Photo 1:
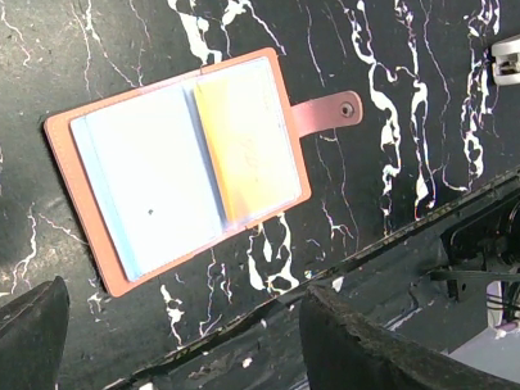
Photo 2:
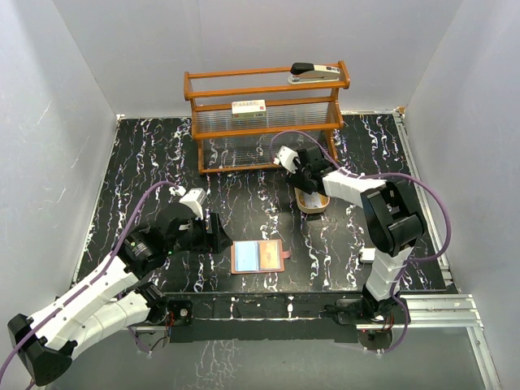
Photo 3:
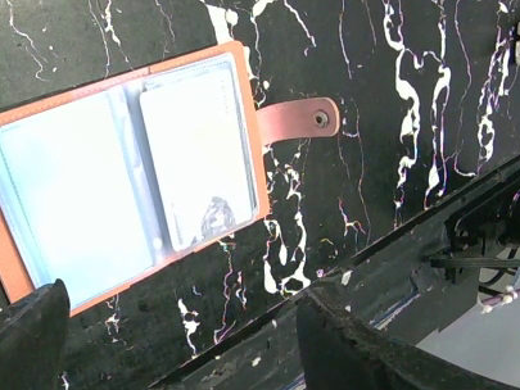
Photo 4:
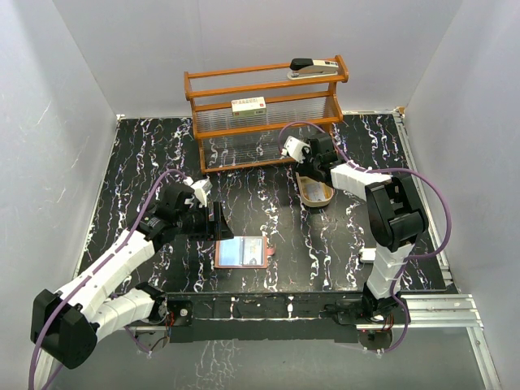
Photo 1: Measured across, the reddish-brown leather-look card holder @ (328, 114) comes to 10.0 centimetres.
